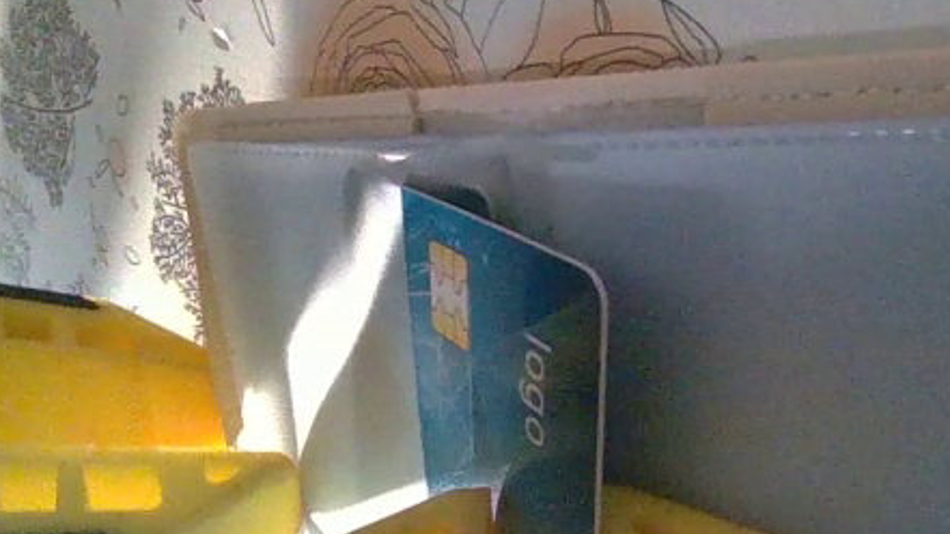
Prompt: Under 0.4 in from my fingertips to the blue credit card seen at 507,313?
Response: no

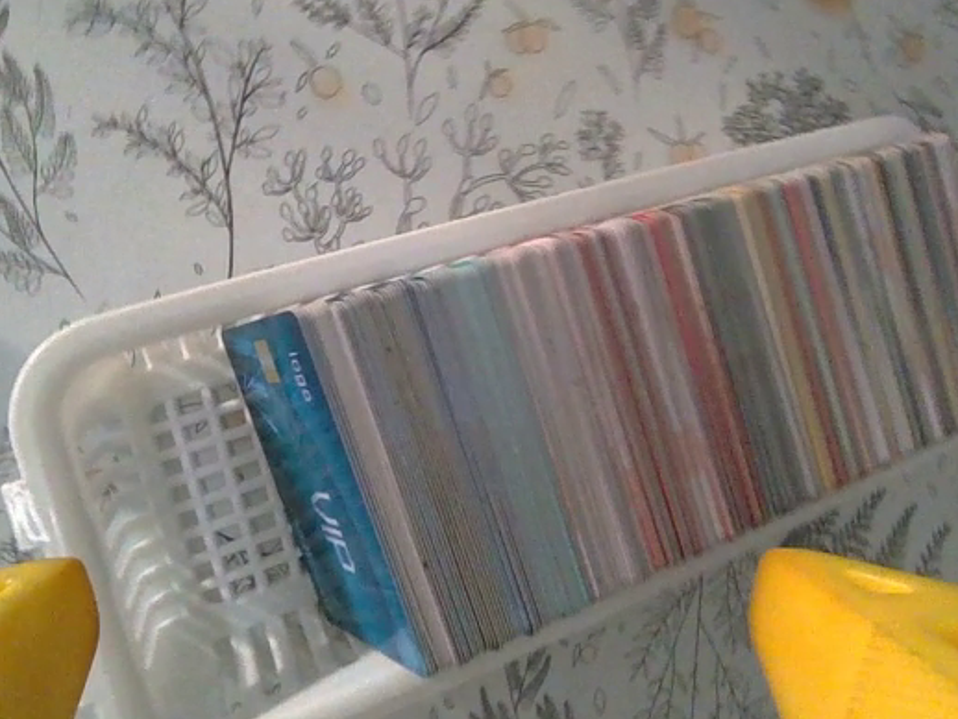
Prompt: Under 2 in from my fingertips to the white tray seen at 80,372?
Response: no

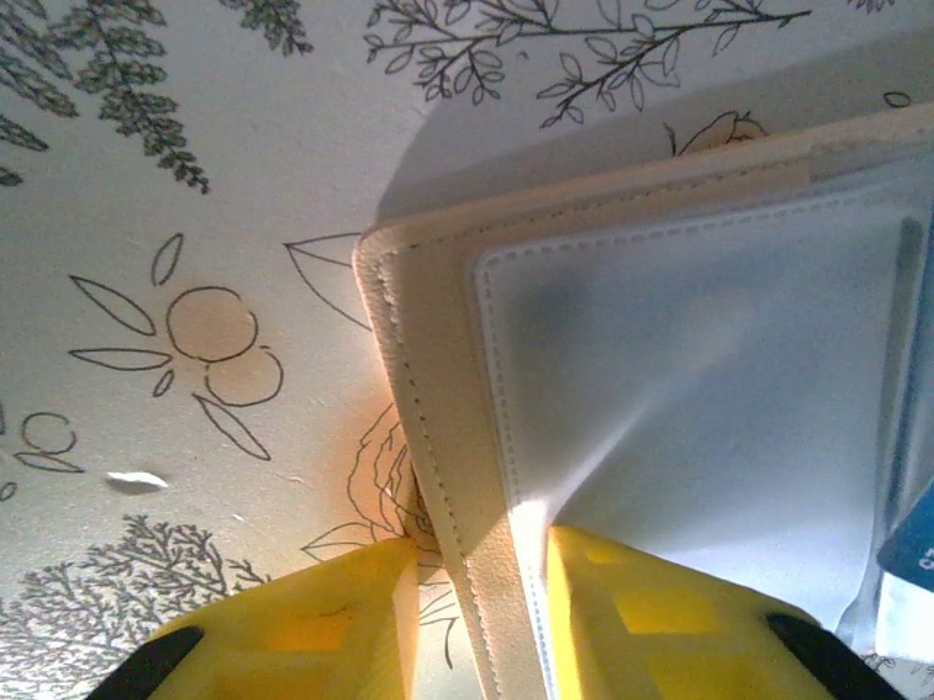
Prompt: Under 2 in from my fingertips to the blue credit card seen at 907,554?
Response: no

